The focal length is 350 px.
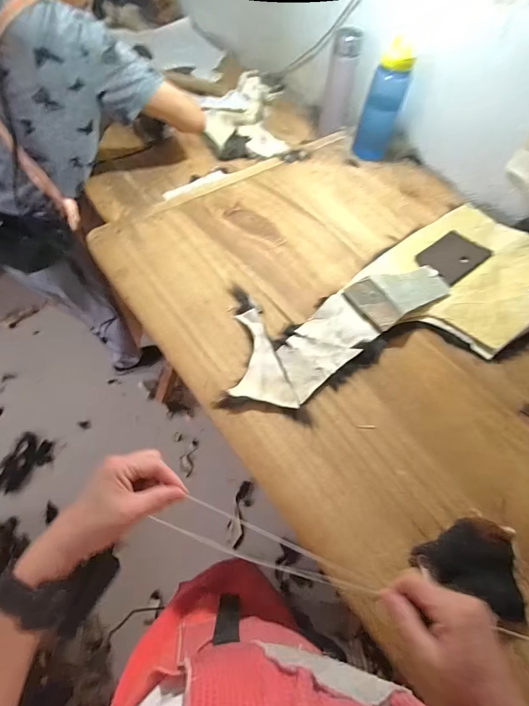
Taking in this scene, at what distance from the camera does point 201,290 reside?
24.74 inches

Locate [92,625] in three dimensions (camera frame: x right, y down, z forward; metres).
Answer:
(-0.557, 0.882, 1.131)

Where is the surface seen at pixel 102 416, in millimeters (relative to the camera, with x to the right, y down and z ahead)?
(-720, 282, 1544)

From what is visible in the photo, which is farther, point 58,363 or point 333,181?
point 58,363

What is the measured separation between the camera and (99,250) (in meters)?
0.648

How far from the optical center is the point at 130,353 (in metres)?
1.413

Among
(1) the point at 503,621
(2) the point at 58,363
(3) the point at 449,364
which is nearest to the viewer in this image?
(1) the point at 503,621

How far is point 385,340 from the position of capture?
59.5 centimetres

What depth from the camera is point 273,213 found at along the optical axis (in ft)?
2.439

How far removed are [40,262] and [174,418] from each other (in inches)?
33.21

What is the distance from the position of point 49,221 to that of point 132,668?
851 millimetres

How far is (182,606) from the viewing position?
55.2 cm

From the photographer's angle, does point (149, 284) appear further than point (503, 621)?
Yes

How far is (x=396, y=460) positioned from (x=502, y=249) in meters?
0.506

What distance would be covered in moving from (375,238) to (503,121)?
0.324m

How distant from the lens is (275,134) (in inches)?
36.53

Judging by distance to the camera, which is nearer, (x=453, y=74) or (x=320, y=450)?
(x=320, y=450)

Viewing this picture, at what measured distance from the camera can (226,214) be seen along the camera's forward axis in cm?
73.2

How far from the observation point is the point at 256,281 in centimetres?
64.2

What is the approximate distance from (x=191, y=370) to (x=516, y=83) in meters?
0.781

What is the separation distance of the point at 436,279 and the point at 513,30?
43.7 centimetres

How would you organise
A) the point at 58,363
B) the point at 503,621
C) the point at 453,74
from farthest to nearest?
the point at 58,363, the point at 453,74, the point at 503,621

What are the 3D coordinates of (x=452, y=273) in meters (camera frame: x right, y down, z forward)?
(0.360, -0.153, 0.669)
